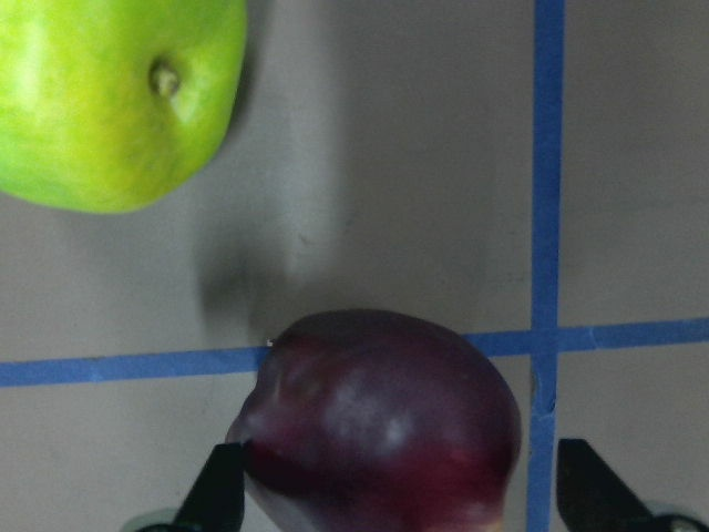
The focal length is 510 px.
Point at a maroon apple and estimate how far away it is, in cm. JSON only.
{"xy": [378, 423], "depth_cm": 13.5}
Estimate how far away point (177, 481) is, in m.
0.201
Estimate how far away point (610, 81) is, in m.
0.168
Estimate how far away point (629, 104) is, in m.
0.170
